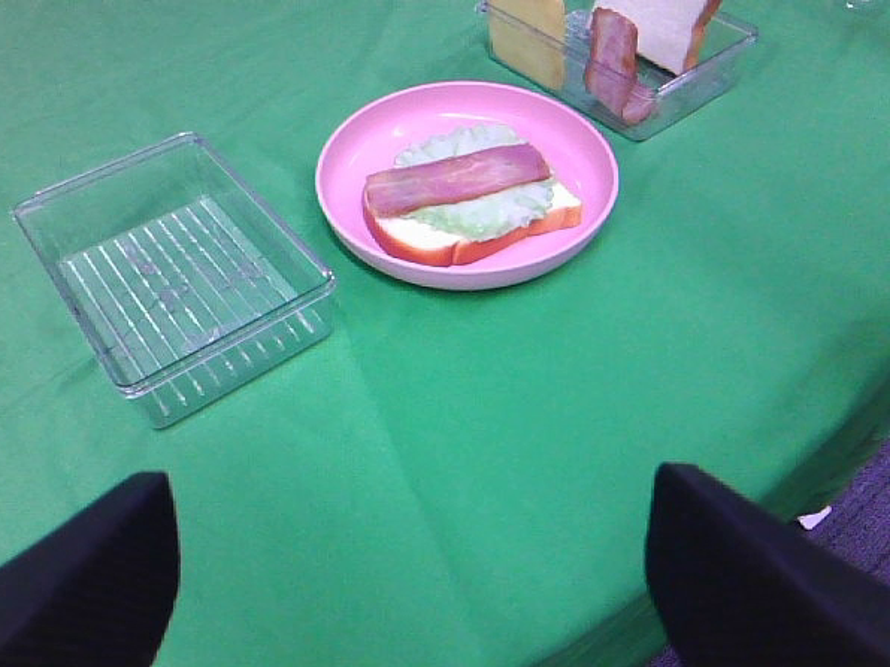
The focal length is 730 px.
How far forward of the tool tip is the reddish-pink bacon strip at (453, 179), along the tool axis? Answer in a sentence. Ignoring sideways offset, the reddish-pink bacon strip at (453, 179) is ahead of the fingertips along the tool axis by 16.2 in.
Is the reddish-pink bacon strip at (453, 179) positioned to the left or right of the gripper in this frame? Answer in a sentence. To grasp the reddish-pink bacon strip at (453, 179), the jaws have to slide right.
